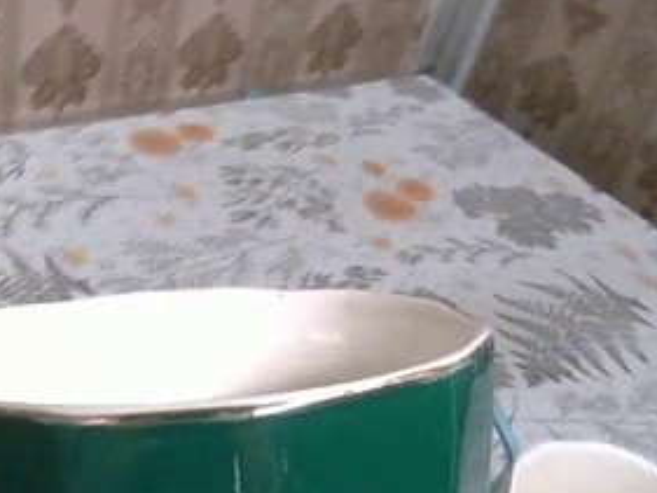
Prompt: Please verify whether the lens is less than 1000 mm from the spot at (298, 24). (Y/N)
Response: Y

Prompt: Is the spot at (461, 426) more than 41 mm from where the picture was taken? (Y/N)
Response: Y

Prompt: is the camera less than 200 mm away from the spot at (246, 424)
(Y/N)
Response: Y

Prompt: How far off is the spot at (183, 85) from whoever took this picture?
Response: Depth: 790 mm.

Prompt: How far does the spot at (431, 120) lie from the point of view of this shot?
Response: Roughly 851 mm.

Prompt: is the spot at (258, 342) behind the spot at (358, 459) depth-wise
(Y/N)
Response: Y

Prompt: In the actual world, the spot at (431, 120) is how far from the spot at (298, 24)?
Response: Looks like 146 mm.

